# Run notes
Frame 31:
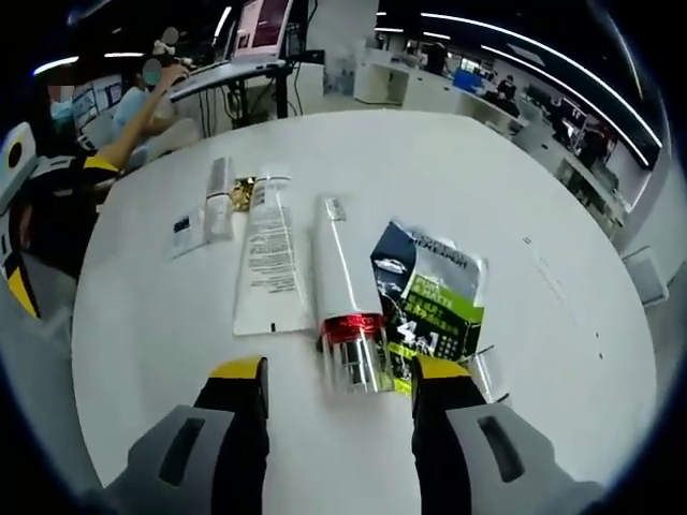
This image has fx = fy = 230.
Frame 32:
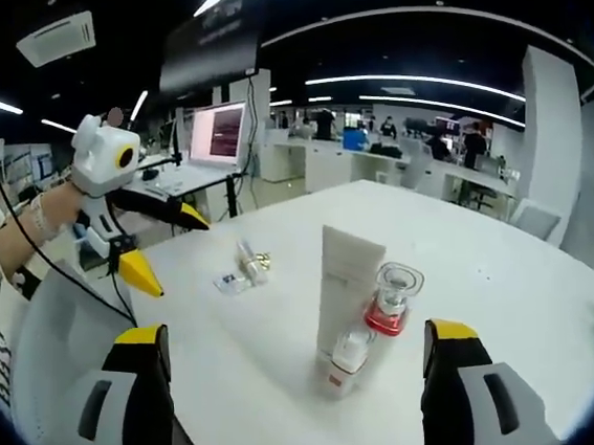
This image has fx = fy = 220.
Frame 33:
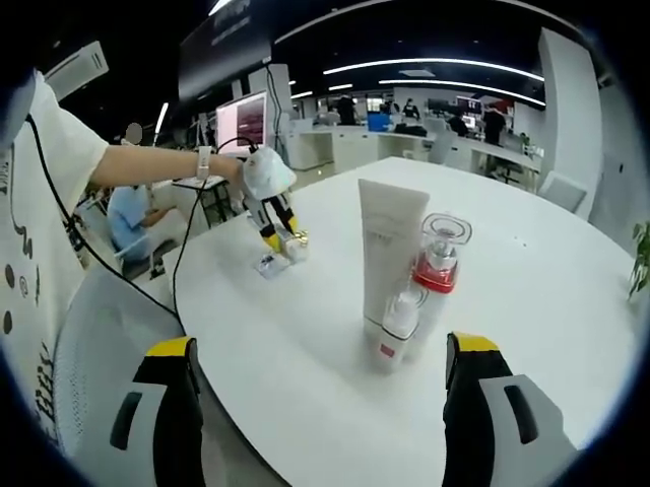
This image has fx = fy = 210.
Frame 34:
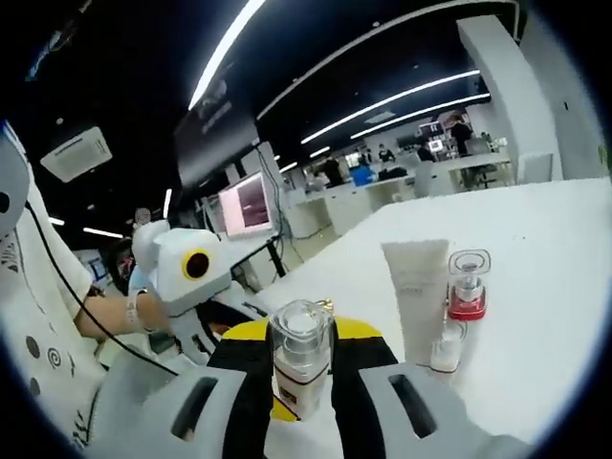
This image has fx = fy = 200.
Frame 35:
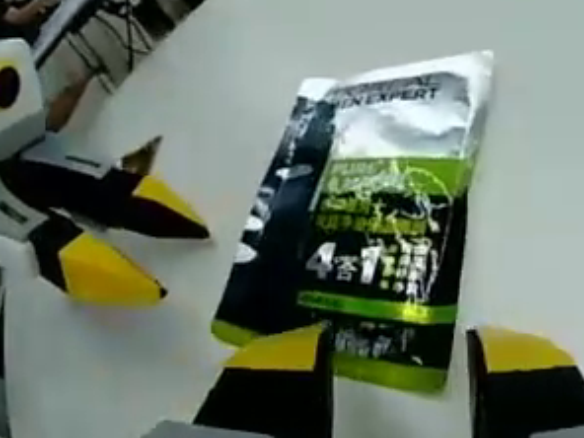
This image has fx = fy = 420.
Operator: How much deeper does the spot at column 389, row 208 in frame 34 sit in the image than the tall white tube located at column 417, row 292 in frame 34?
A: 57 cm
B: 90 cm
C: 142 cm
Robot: B
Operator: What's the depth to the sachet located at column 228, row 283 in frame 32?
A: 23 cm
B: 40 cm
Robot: B
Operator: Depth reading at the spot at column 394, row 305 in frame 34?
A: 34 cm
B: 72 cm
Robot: A
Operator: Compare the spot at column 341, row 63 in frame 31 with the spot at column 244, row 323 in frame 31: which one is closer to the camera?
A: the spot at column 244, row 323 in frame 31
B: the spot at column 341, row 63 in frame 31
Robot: A
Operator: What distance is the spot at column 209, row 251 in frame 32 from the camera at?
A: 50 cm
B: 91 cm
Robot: A
